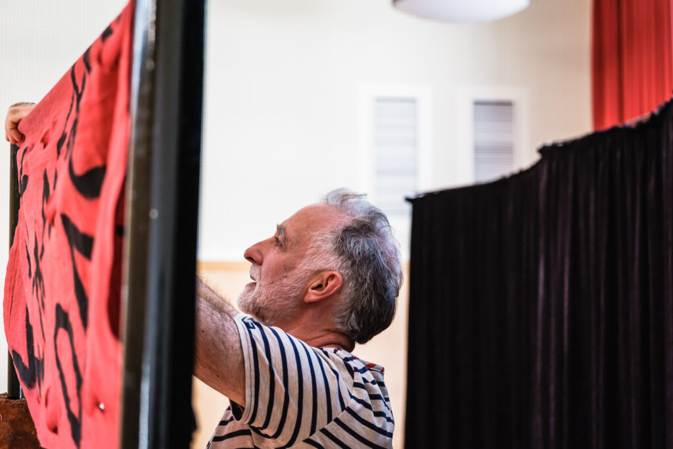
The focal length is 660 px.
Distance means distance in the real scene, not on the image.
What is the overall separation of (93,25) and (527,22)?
3.81m

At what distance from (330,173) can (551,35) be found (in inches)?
72.1

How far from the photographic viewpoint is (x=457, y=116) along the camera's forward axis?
4.57 meters

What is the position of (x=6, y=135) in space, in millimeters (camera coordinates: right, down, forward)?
(-537, -145, 1082)

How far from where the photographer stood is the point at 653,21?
3.81 meters

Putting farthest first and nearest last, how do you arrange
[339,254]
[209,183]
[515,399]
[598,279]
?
[209,183], [515,399], [598,279], [339,254]

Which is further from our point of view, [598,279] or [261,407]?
[598,279]

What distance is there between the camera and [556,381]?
2.45 metres

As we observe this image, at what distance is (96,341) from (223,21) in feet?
13.9

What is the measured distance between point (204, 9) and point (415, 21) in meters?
4.36

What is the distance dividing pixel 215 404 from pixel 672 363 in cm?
290

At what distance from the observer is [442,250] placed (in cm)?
336

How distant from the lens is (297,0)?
14.8 feet

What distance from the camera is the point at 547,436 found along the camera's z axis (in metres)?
2.52

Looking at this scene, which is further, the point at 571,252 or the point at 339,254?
the point at 571,252

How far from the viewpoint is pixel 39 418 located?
79cm

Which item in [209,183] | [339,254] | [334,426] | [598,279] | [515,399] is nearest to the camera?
[334,426]

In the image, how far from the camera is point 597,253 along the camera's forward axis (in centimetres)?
230

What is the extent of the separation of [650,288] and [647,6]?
8.21 feet

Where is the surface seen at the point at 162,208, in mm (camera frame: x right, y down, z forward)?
(-112, -11, 428)

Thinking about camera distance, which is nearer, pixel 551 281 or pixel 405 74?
pixel 551 281

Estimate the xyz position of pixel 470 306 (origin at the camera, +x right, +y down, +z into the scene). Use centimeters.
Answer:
(64, 39, 317)

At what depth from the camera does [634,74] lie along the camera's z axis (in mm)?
4004
